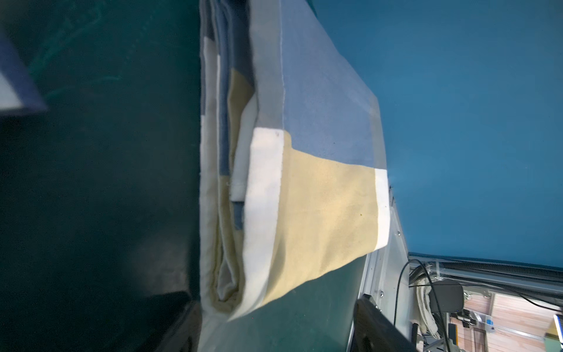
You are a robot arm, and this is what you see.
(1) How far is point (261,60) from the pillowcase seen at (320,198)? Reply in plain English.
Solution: In the real scene, point (261,60) and the pillowcase seen at (320,198) are separated by 95 millimeters, point to point.
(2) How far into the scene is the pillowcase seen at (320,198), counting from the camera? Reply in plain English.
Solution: Along the camera's viewing axis, the pillowcase seen at (320,198) is 148 millimeters out.
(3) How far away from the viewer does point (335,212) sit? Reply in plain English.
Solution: The camera sees point (335,212) at a depth of 164 millimeters.
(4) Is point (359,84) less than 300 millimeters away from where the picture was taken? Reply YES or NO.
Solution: YES.
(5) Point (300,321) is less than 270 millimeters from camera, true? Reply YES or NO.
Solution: YES.
